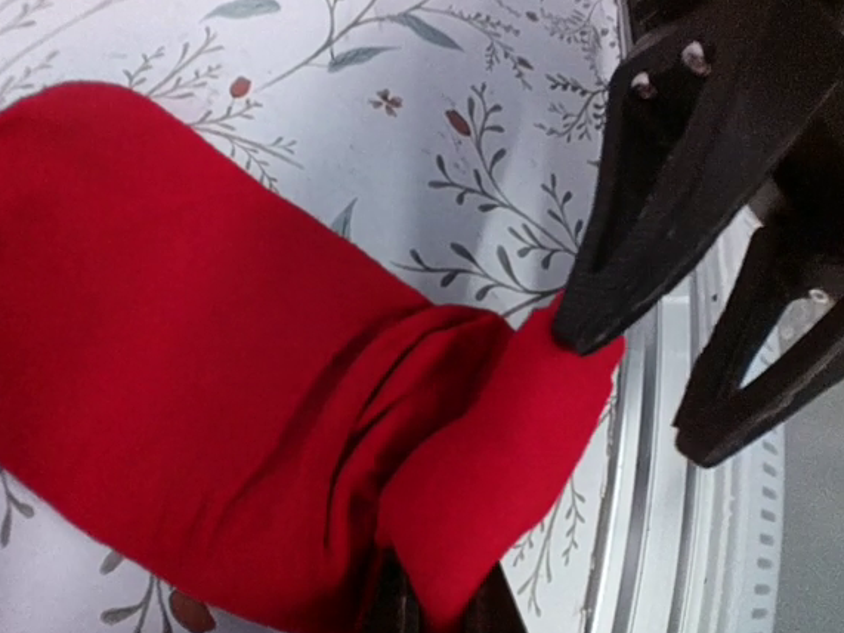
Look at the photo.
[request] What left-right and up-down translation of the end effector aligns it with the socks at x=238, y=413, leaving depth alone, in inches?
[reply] left 1.5, then up 1.2
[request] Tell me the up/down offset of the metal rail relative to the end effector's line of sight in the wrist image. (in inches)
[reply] down 1.8
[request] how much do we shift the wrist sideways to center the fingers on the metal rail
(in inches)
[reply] right 2.7
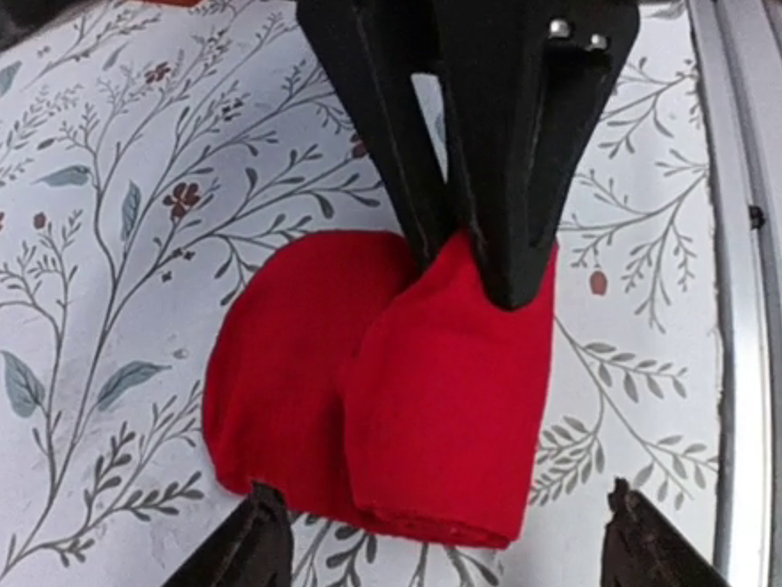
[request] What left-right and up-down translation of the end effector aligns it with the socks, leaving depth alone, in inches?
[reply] left 0.4, then up 0.1
